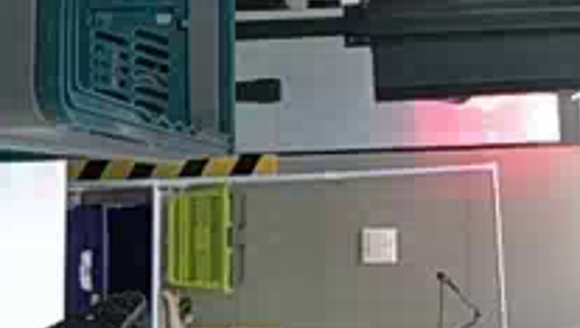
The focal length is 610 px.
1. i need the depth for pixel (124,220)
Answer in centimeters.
Maybe 214.2 cm.
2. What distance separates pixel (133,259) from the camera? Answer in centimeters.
That's 219.0 cm.
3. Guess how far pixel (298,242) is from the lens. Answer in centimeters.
Depth: 229.3 cm.
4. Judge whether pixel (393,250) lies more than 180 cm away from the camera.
Yes
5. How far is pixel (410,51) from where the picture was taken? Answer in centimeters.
About 156.3 cm.
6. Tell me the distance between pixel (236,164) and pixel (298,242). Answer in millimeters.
Roughly 380 mm.
